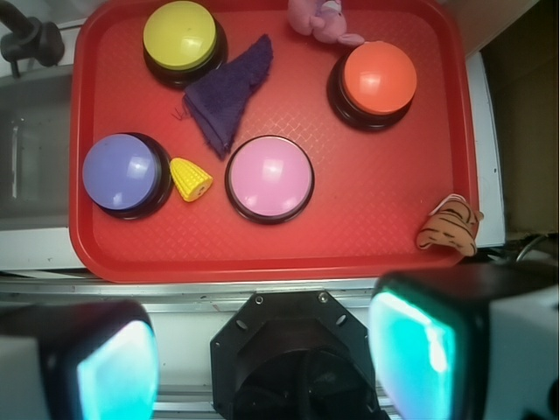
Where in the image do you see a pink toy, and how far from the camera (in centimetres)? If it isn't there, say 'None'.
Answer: (321, 20), 26.5 centimeters
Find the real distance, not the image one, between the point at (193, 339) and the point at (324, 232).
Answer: approx. 16.6 centimeters
